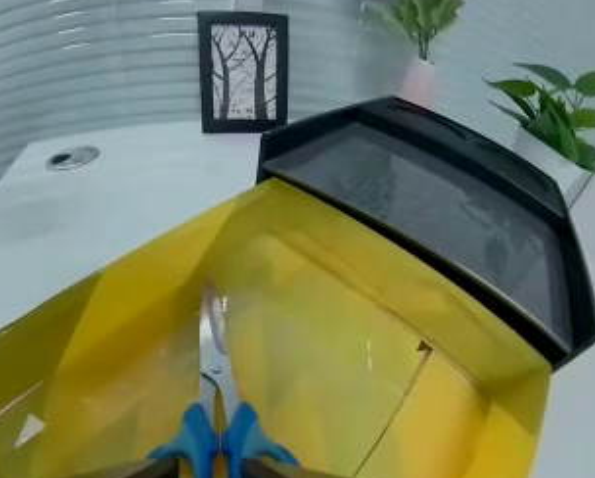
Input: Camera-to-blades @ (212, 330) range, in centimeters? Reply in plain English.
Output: From the look of it, the blades @ (212, 330) are 15.0 centimetres from the camera.
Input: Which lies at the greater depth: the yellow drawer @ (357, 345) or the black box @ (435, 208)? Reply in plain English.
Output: As for the yellow drawer @ (357, 345) and the black box @ (435, 208), the farther away is the black box.
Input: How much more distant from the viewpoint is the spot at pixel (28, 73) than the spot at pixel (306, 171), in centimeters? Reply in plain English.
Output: Compared with the spot at pixel (306, 171), the spot at pixel (28, 73) is farther from the lens by 9.6 centimetres.
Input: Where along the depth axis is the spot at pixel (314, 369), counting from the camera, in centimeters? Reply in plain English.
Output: The spot at pixel (314, 369) is at a depth of 15.0 centimetres.
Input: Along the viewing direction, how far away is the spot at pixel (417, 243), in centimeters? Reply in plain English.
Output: The depth of the spot at pixel (417, 243) is 16.3 centimetres.
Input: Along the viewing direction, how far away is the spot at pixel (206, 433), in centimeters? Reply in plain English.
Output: Looking through the camera, the spot at pixel (206, 433) is about 10.5 centimetres away.
